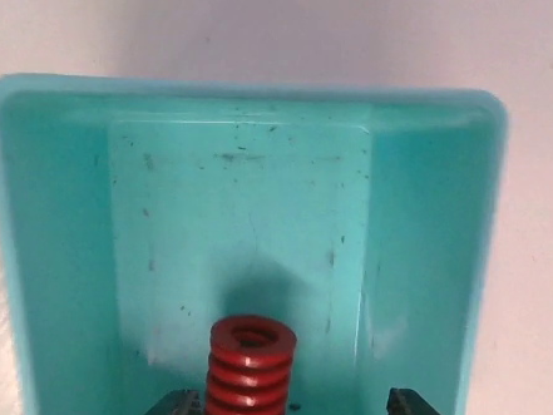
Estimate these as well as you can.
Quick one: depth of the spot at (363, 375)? Approximately 0.185 meters
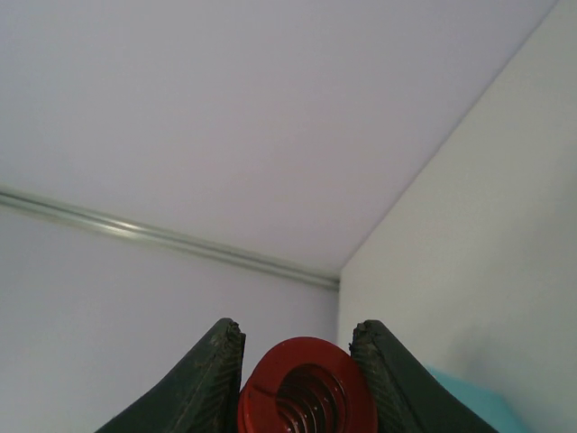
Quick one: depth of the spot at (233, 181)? Approximately 0.647 meters
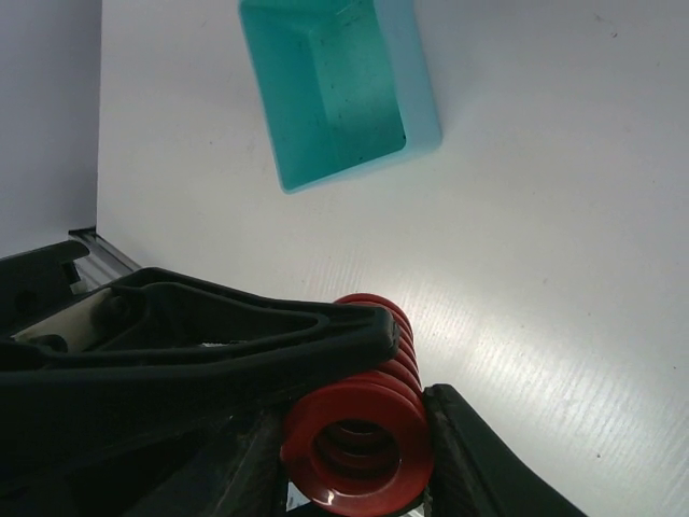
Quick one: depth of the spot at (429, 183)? Approximately 0.318 meters
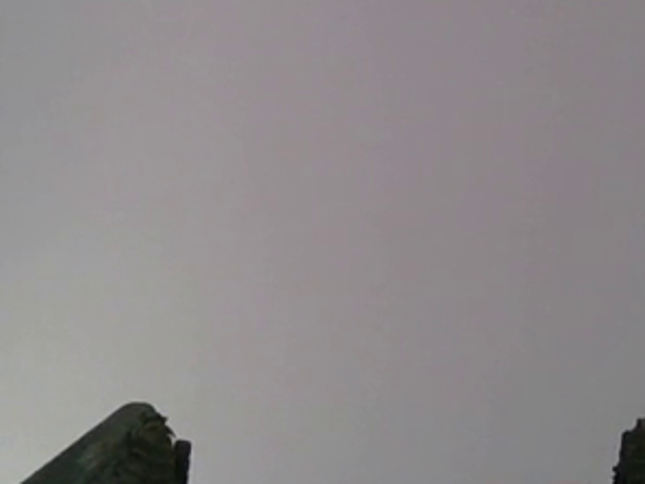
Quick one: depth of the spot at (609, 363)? Approximately 0.592 meters
